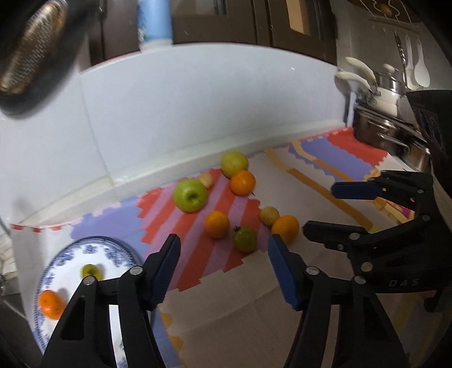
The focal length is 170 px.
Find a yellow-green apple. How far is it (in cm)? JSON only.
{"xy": [234, 164], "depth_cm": 28.9}
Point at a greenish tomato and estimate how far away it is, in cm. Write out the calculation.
Pixel: (244, 239)
Edge pixels: (232, 241), (257, 240)
Size in pixels = sqrt((257 - 232)**2 + (241 - 240)**2) = 25 px
Real size ~ 2.8 cm
Depth = focal length * real size / size in pixels = 170 * 2.8 / 25 = 19.0 cm
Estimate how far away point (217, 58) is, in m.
0.233
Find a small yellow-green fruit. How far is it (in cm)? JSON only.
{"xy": [91, 271], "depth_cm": 14.6}
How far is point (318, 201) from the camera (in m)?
0.249
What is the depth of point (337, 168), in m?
0.326
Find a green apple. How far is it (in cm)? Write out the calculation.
Pixel: (189, 195)
Edge pixels: (182, 180), (198, 211)
Size in pixels = sqrt((198 - 182)**2 + (211 - 180)**2) = 35 px
Real size ~ 4.8 cm
Depth = focal length * real size / size in pixels = 170 * 4.8 / 35 = 23.3 cm
